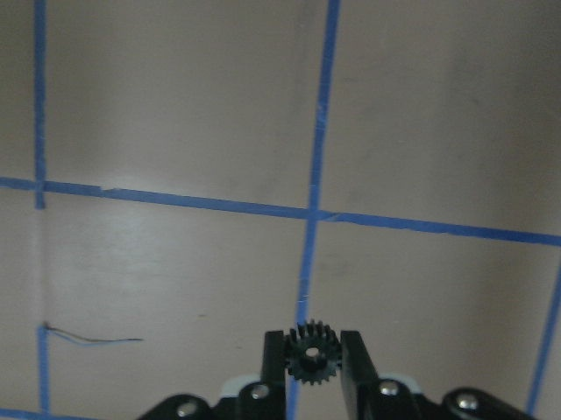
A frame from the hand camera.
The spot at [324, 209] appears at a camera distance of 0.369 m.
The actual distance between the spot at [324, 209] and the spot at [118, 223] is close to 0.189 m.
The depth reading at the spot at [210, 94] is 0.350 m.
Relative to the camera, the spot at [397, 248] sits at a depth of 0.376 m.
